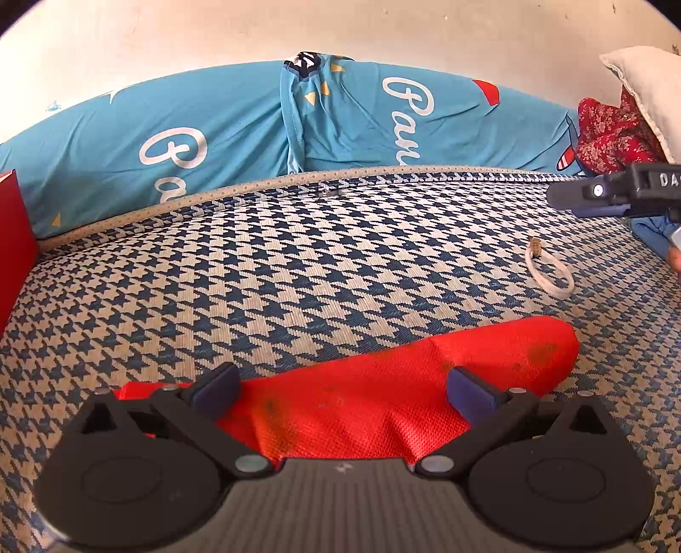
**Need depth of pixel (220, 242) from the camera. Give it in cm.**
26.9

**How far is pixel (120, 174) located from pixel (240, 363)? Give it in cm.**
29.7

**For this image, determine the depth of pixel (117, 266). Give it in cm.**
24.2

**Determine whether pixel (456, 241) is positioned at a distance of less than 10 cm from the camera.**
Nope.

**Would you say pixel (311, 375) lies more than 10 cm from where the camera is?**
Yep.

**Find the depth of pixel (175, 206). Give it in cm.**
31.3

